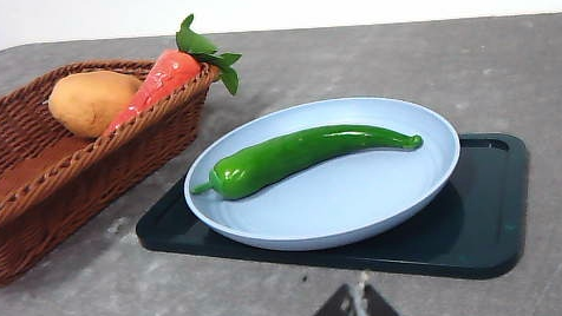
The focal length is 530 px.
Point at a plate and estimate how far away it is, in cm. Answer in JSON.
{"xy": [341, 202], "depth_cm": 37.5}
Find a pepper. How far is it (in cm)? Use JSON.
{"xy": [257, 166], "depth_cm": 38.7}
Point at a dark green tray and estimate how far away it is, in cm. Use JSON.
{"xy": [468, 235], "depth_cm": 32.9}
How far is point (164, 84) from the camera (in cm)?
45.5
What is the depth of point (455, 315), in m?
0.28
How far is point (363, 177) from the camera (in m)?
0.40
